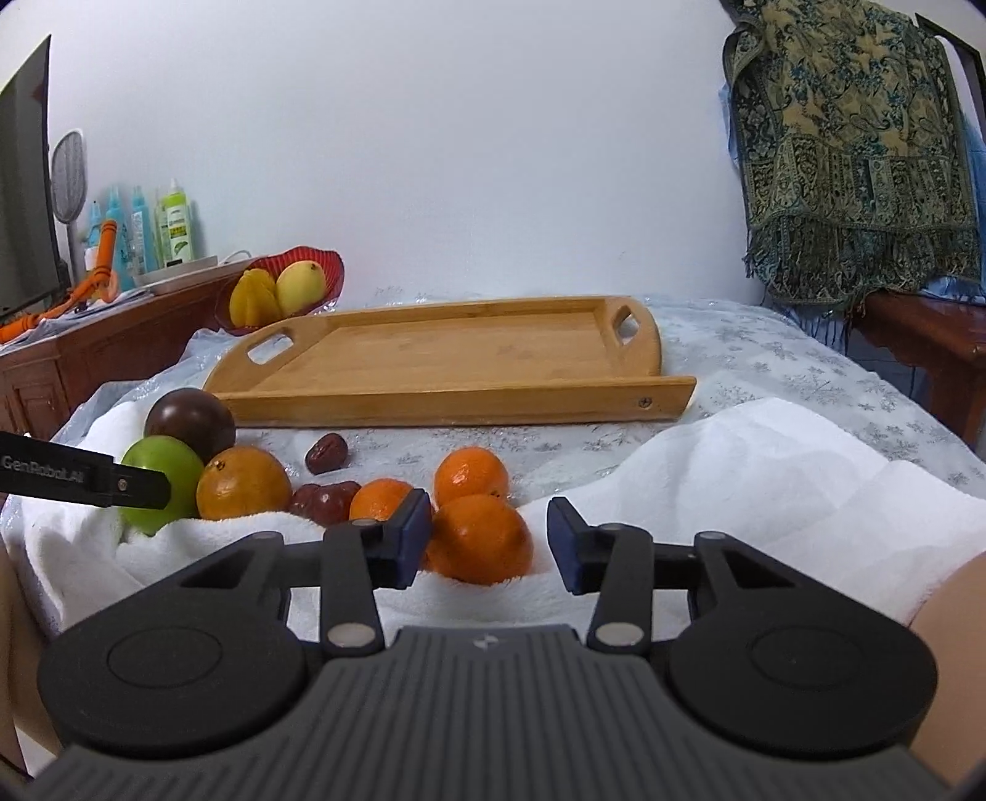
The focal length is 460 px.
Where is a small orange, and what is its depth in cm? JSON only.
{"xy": [480, 540], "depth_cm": 15.5}
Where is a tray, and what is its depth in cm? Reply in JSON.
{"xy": [539, 360], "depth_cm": 36.9}
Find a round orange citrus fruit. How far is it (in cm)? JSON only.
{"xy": [244, 479], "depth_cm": 20.1}
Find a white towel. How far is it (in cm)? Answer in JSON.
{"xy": [768, 474], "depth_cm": 20.5}
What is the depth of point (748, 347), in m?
0.396
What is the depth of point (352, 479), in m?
0.251
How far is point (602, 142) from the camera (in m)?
0.704
